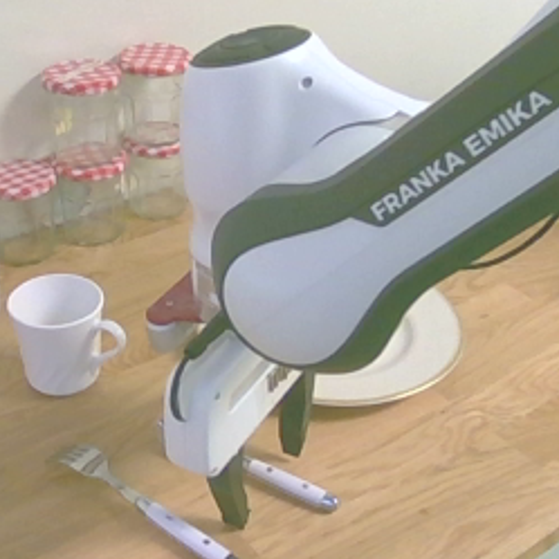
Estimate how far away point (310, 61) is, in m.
0.47
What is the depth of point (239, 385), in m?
0.57
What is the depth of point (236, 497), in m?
0.64
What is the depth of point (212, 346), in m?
0.55
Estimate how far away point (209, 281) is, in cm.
55.0
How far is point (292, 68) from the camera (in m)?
0.47
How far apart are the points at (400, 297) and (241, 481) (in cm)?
27.3
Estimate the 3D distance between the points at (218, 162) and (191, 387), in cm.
13.6
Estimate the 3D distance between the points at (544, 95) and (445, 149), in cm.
4.0
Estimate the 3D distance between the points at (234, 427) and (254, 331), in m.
0.16
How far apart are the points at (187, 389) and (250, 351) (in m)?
0.05
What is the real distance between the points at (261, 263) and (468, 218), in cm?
9.4
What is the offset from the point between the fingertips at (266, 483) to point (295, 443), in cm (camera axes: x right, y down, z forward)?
2.5, -3.0, 1.5
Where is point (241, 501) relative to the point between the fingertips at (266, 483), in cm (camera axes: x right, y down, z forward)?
-2.4, 0.4, -5.9
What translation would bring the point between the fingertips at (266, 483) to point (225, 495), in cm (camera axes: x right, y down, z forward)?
-3.5, 0.0, -5.4
